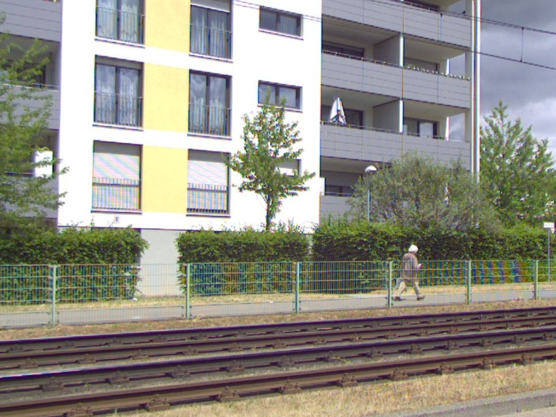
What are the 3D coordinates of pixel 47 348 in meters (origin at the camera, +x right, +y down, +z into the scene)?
(-3.15, 1.84, 8.95)

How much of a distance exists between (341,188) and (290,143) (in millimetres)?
4753

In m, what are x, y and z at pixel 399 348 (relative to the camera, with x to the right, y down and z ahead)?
(1.85, 2.05, 9.71)

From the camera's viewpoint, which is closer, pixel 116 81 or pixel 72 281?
pixel 72 281

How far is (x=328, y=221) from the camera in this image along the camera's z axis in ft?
77.5

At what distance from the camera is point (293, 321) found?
12.4m

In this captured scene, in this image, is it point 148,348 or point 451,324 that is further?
point 451,324

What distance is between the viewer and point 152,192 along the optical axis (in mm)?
22460

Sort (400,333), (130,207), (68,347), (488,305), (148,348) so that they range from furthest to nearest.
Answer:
(130,207) > (488,305) > (400,333) > (68,347) > (148,348)

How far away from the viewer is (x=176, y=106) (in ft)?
75.4

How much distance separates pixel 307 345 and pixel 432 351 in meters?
1.97

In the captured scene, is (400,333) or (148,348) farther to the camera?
(400,333)

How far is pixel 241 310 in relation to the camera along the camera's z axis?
13.5 metres

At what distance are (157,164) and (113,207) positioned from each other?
2.10m

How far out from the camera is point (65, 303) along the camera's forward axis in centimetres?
1437

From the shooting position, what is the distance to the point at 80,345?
29.9ft

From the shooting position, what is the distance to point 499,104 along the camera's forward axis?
33808mm

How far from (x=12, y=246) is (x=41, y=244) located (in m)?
0.67

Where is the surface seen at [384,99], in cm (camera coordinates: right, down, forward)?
(471, -459, 2836)

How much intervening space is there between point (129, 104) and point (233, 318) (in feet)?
38.7

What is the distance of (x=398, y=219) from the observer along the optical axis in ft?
73.6

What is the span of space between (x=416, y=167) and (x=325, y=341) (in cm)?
1386

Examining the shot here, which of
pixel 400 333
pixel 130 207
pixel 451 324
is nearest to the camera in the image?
pixel 400 333
